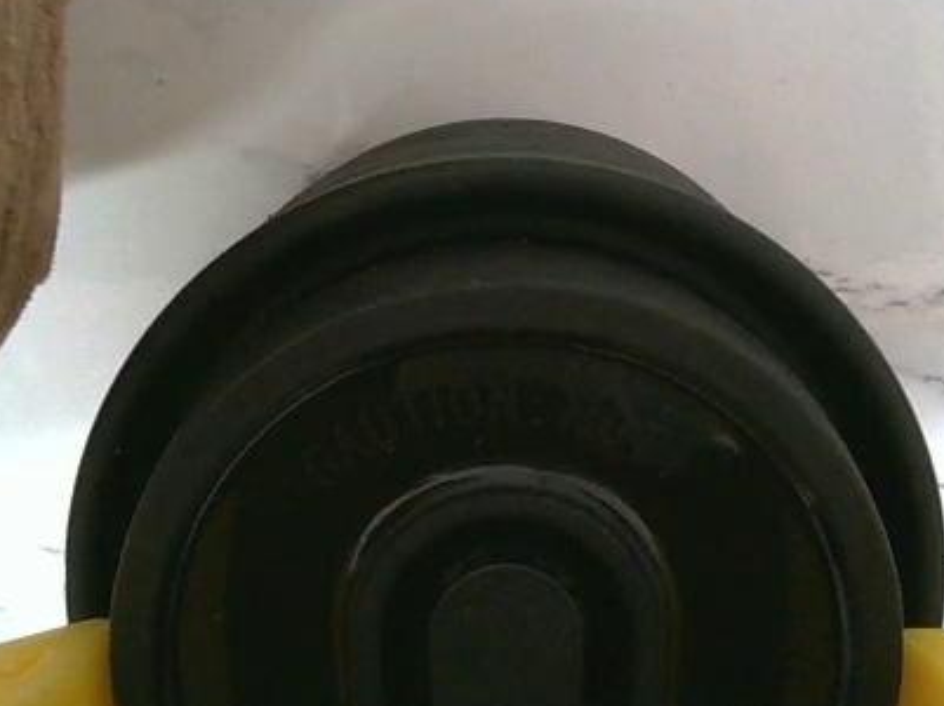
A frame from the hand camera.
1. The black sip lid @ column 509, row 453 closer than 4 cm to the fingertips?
Yes.
